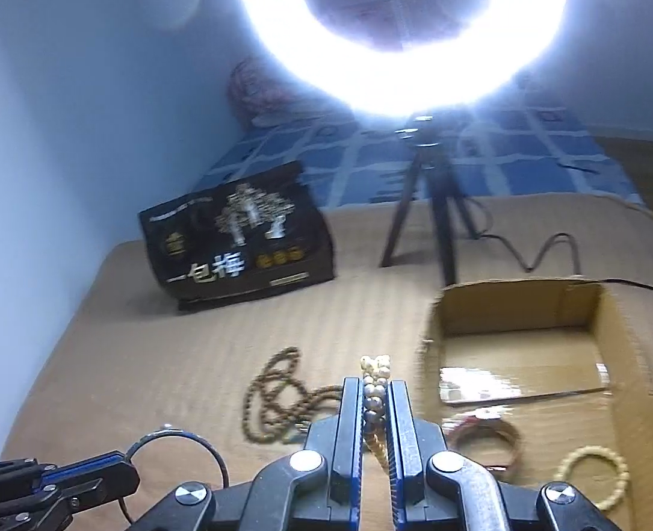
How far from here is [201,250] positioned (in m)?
0.450

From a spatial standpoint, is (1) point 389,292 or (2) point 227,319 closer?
(1) point 389,292

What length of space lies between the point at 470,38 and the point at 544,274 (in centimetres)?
27.4

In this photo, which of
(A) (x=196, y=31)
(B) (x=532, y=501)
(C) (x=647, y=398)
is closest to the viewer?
(B) (x=532, y=501)

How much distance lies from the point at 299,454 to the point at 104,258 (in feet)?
2.520

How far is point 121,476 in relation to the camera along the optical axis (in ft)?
0.462

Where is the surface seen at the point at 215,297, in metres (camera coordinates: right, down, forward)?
(-0.149, 0.041, 0.479)

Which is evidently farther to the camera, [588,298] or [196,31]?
[196,31]

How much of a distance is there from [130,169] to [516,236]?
0.794 m

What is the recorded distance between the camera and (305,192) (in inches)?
16.52

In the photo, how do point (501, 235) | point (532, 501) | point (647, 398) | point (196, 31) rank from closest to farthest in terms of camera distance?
1. point (532, 501)
2. point (647, 398)
3. point (501, 235)
4. point (196, 31)

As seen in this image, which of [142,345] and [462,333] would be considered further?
[142,345]

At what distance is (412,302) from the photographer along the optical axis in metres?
0.401

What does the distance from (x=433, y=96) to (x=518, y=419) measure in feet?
0.924

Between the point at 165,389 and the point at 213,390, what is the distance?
7.2cm

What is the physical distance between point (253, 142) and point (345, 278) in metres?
0.767

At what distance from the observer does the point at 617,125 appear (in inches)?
48.48

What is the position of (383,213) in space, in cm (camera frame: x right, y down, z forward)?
(8.5, -7.9, 55.0)

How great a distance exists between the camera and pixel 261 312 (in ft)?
1.501

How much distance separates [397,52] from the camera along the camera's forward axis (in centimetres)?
27.2

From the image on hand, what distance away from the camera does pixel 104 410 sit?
0.394 metres

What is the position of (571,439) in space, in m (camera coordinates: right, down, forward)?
(0.194, 0.138, 0.225)

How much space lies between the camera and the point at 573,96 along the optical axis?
1.239 meters
